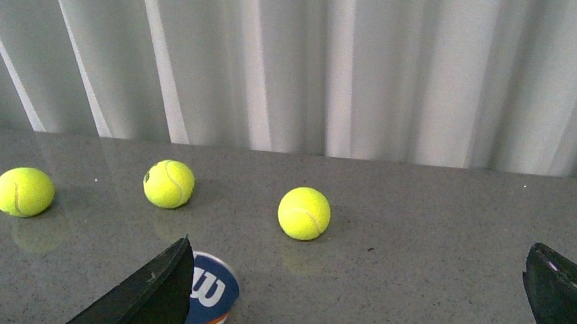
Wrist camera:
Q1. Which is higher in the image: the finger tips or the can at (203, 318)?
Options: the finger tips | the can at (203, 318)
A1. the finger tips

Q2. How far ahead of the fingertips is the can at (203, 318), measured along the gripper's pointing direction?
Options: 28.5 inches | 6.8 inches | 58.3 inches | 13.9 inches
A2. 6.8 inches

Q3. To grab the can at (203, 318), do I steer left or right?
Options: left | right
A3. left

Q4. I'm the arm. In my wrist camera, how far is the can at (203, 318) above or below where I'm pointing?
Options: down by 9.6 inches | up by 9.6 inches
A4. down by 9.6 inches

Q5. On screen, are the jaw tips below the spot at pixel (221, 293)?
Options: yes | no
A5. no

